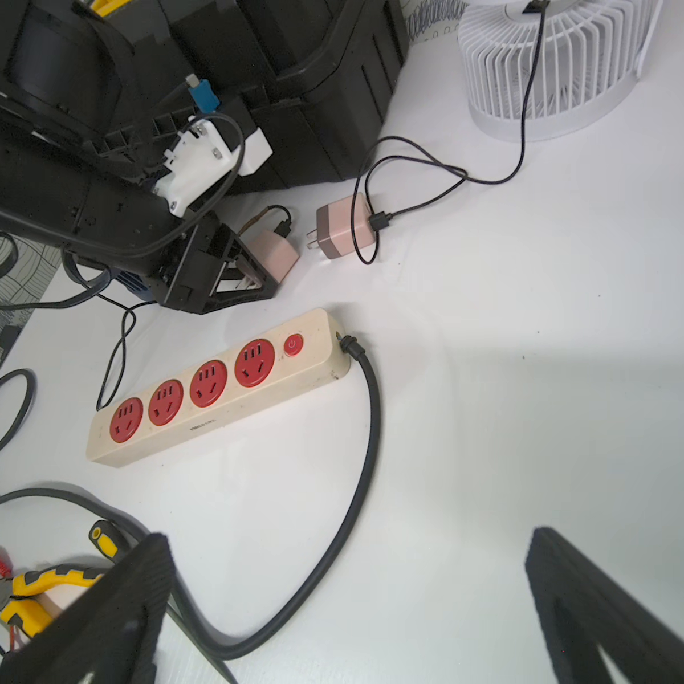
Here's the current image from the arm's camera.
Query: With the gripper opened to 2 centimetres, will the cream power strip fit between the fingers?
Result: no
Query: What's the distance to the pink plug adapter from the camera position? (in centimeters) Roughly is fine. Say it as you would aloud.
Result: thirty-six centimetres
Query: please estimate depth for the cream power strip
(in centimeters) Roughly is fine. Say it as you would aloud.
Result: thirty centimetres
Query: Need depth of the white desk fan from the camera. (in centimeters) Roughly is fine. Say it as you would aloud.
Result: twenty-seven centimetres
